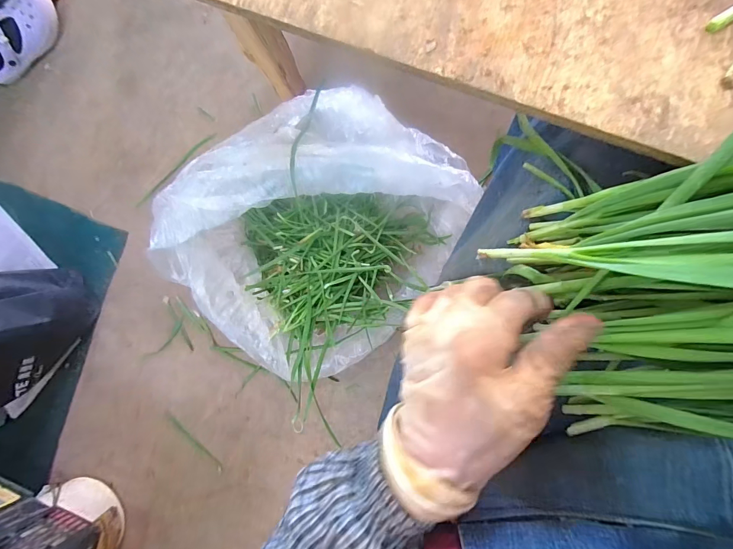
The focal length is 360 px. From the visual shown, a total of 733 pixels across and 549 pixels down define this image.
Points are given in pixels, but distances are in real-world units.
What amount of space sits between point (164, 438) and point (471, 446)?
93.4 cm

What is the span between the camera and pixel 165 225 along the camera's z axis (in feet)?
1.733

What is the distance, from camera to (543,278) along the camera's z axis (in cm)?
22.1

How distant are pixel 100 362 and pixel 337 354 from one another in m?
0.671

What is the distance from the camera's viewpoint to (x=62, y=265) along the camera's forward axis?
84.2cm

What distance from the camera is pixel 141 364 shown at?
33.93 inches

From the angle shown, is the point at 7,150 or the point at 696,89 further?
the point at 7,150

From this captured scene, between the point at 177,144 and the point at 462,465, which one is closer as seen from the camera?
the point at 462,465

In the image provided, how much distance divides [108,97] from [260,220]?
515 mm

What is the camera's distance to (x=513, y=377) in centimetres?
17.2

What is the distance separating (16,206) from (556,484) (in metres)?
1.196

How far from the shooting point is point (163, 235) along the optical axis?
52.5cm

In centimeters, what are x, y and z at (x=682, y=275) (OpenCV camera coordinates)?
(12.8, 0.0, 14.7)

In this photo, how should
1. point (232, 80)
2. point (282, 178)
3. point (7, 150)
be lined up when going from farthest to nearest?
point (7, 150), point (232, 80), point (282, 178)

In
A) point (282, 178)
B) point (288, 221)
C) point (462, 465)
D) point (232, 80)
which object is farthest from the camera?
point (232, 80)

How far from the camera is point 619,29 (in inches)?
8.08

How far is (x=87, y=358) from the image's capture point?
35.53 inches

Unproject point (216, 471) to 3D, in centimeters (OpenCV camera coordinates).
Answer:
(-34.4, 45.3, 83.7)

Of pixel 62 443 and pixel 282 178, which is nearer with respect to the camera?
pixel 282 178

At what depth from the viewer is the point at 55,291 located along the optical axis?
812mm

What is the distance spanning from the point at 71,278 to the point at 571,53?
1.017 metres

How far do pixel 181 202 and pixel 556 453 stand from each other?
1.766 ft

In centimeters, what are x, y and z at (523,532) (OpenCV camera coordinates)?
(7.9, 13.0, 18.3)
